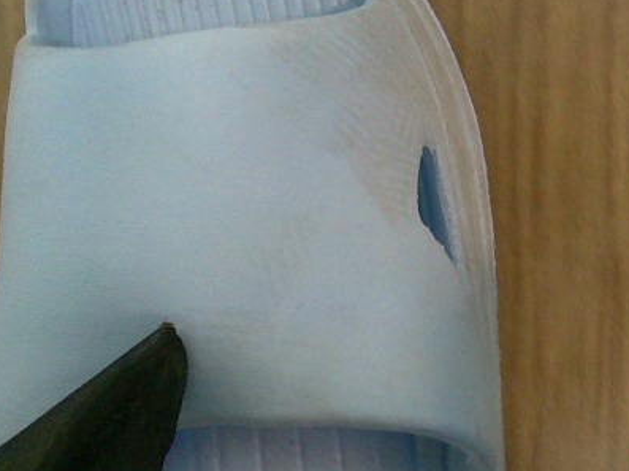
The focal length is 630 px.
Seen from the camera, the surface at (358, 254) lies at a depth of 0.101 m.
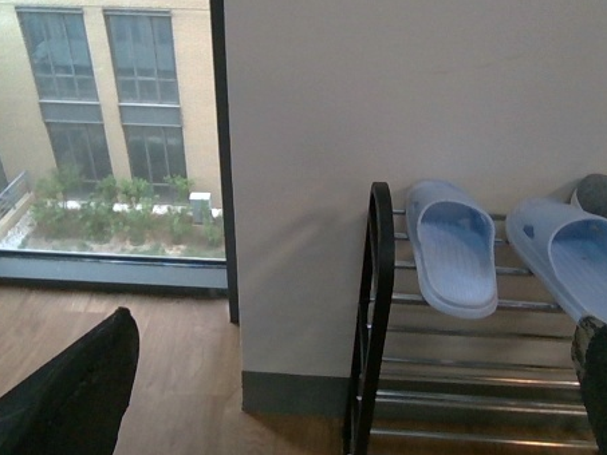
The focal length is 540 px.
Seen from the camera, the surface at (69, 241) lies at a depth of 1.225 m.
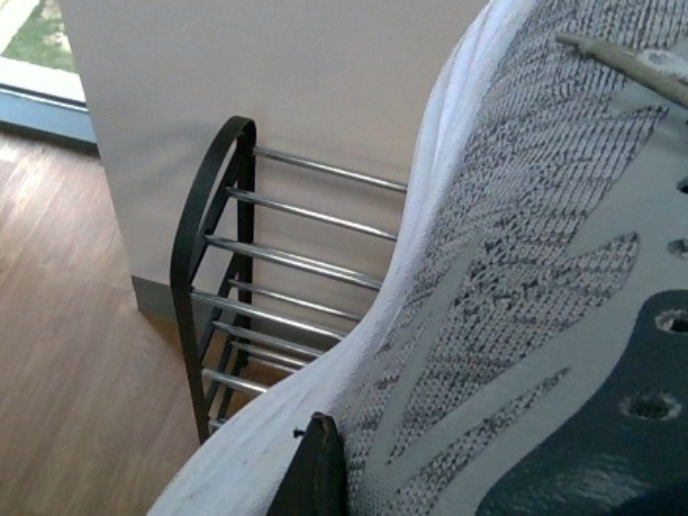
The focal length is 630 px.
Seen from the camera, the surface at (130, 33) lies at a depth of 0.558 m.
